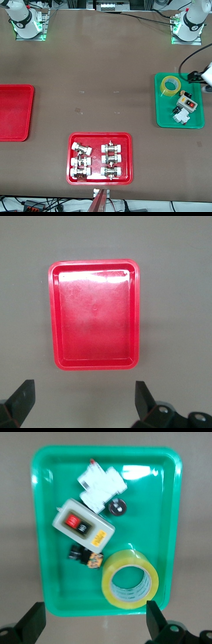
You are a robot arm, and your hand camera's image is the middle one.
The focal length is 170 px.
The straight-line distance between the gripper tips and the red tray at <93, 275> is 41.0 centimetres.
